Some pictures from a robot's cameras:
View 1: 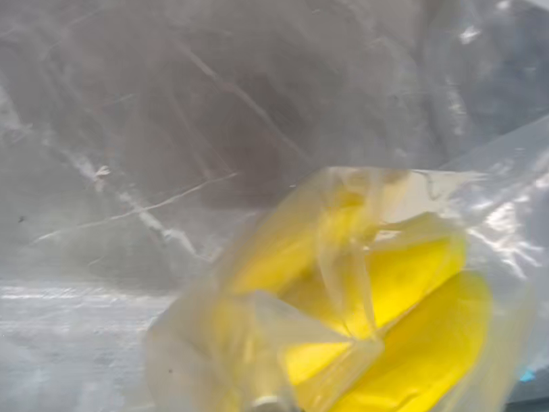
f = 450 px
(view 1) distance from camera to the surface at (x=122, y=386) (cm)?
32.6
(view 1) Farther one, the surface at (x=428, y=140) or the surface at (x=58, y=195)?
surface at (x=428, y=140)
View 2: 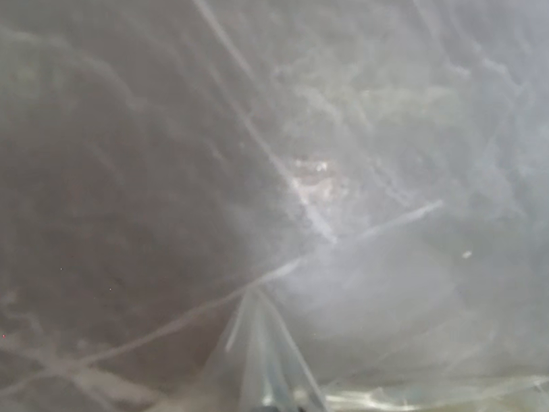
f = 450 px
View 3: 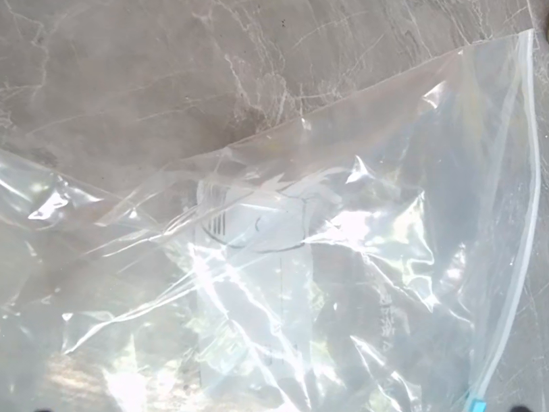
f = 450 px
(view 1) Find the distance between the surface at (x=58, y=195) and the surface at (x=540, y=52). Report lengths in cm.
43.6
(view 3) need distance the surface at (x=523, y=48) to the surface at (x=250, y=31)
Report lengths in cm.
21.8
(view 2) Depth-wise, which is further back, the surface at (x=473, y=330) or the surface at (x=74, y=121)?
surface at (x=473, y=330)
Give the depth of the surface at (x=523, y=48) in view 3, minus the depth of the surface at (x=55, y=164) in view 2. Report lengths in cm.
27.0
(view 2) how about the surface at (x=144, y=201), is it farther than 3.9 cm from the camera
yes
